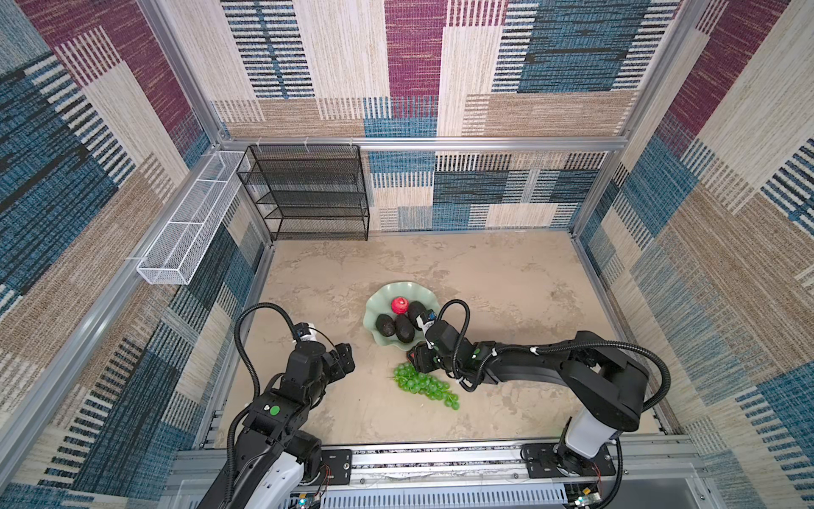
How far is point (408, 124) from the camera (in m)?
0.94
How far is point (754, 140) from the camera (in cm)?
61.3
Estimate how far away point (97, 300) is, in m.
0.58
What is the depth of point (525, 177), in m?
1.10
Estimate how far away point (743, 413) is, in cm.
65.3
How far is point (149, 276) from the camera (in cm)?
66.9
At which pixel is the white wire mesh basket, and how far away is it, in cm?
(172, 258), 71.4 cm
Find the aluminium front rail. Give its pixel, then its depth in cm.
(482, 476), 73.9 cm
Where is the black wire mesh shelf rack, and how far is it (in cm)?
(302, 192), 112.7 cm
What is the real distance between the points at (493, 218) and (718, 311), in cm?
69.9
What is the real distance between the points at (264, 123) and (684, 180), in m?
1.11
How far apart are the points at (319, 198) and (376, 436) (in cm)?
78.7
